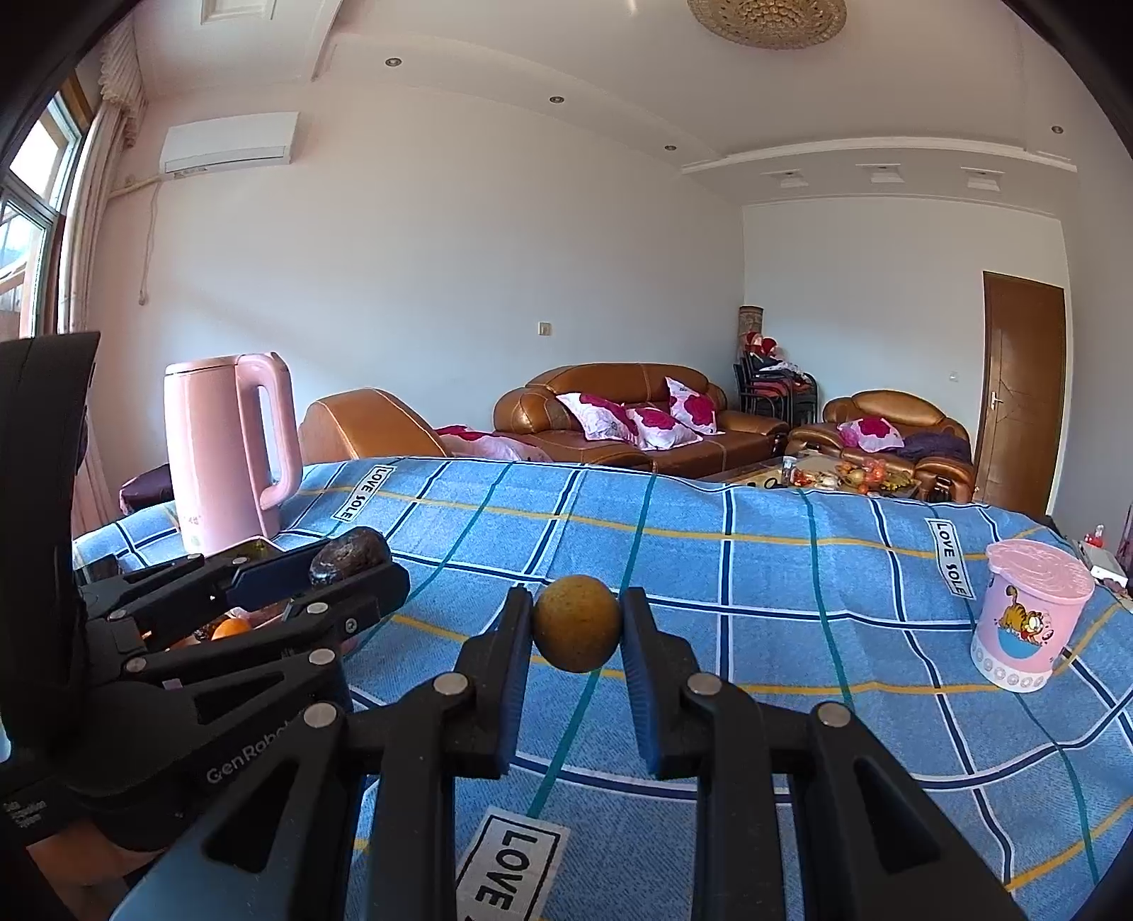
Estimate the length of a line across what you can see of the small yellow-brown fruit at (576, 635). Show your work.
Actual span ≈ 2.7 cm
Endpoints: (576, 574), (576, 673)
Span in pixels = 673 - 574 = 99 px
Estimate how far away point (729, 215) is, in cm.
370.1
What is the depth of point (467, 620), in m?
0.294
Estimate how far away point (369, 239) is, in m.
1.949
